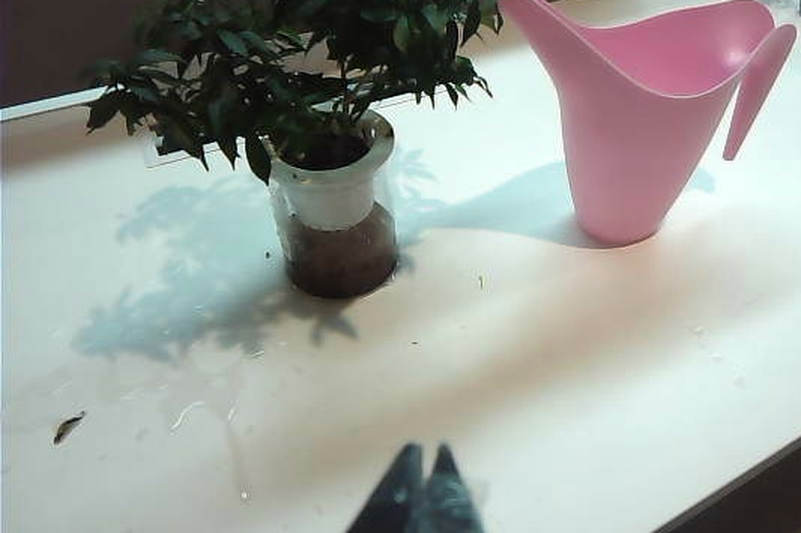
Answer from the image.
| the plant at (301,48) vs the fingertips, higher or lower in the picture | higher |
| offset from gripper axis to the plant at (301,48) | left 11.8 centimeters / down 5.0 centimeters |
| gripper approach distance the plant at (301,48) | 36.6 centimeters |
